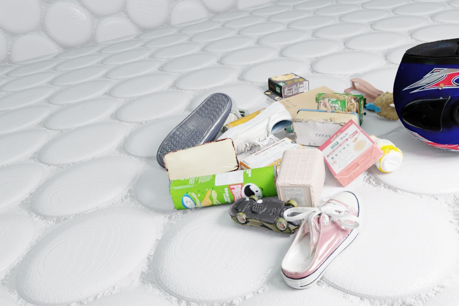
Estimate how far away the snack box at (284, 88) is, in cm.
136.9
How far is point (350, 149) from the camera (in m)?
0.874
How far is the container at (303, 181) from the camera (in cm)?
83.5
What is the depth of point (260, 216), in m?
0.770
